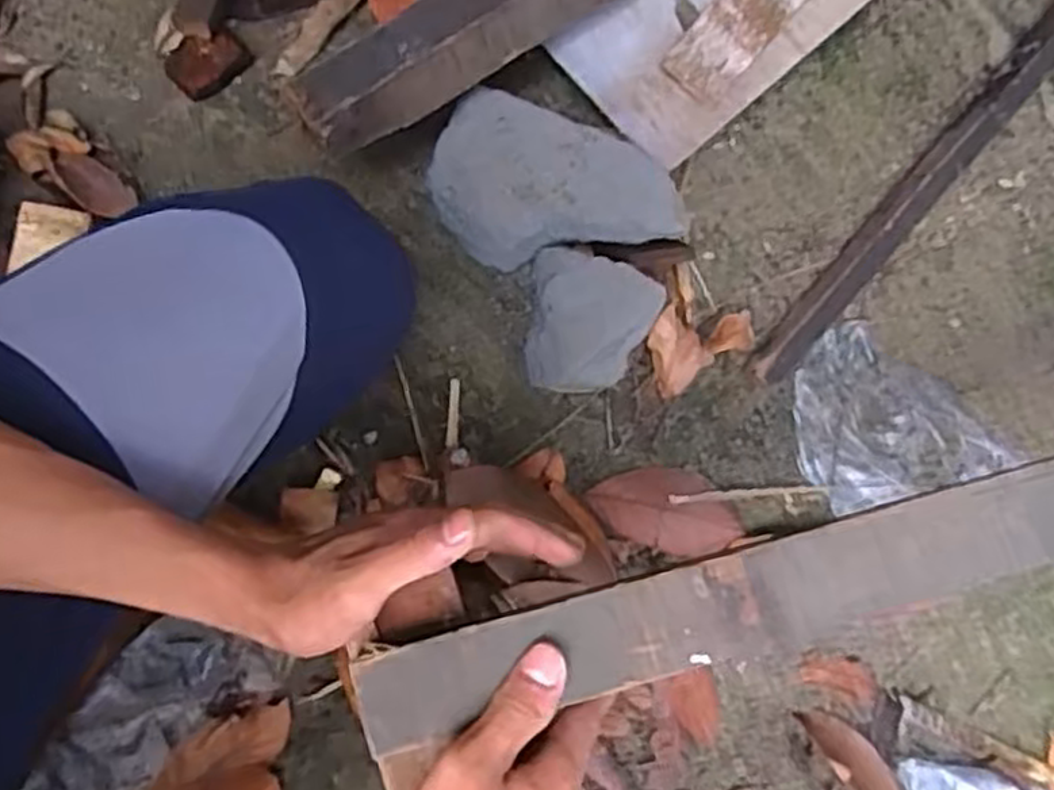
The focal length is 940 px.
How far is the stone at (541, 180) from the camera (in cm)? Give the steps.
Endpoints: (435, 144), (686, 239)
Physical span ≈ 20.3 cm
Span in the image = sqrt((686 - 435)^2 + (239 - 144)^2) = 268 px
Depth = focal length * physical span / span in the image = 940 * 20.3 / 268 = 71.2 cm
